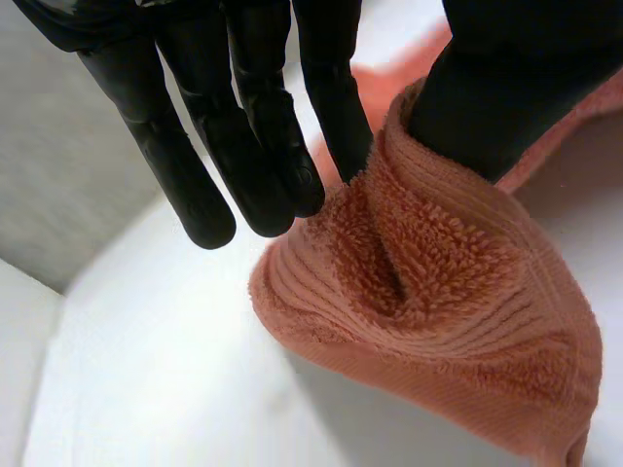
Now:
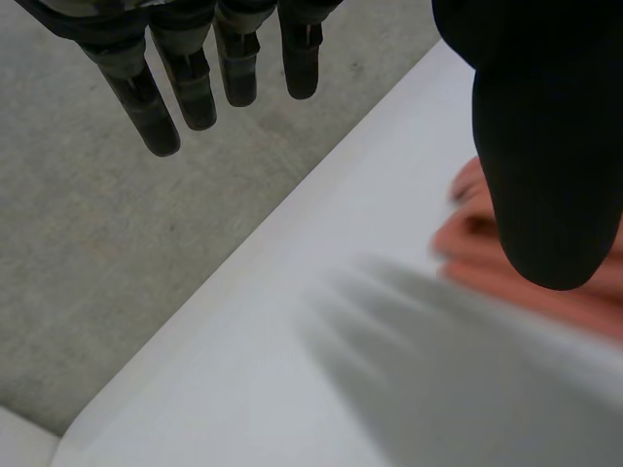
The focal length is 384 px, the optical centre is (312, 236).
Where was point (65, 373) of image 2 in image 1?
[65, 241]
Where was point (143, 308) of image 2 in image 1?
[136, 190]
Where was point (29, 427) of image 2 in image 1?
[36, 283]
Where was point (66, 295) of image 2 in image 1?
[66, 170]
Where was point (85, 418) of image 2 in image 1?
[86, 278]
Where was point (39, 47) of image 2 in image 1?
out of view
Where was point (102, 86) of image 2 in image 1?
out of view
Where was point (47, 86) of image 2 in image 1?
out of view
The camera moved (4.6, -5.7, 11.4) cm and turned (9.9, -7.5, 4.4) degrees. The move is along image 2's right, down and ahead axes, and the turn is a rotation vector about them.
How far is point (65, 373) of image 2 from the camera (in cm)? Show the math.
Same point in image 1: (65, 241)
Lens distortion: small
Corrected for the turn = (65, 241) rotated by (-9.9, 7.5, -4.4) degrees = (130, 322)
Parallax in x = 130 - 65 = 65 px
Pixels from centre = 130 - 312 = -182 px
Depth = (focal length · move right - pixels from centre · move ahead) / parallax = (384 · 4.6 - (-182) · 11.4) / 65 = (1766.4 - (-2074.8)) / 65 = 3841.2 / 65 = 59.1 cm
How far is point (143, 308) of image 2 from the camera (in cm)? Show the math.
Same point in image 1: (136, 190)
Lens distortion: small
Corrected for the turn = (136, 190) rotated by (-9.9, 7.5, -4.4) degrees = (194, 268)
Parallax in x = 194 - 143 = 51 px
Pixels from centre = 194 - 312 = -118 px
Depth = (focal length · move right - pixels from centre · move ahead) / parallax = (384 · 4.6 - (-118) · 11.4) / 51 = (1766.4 - (-1345.2)) / 51 = 3111.6 / 51 = 61.0 cm
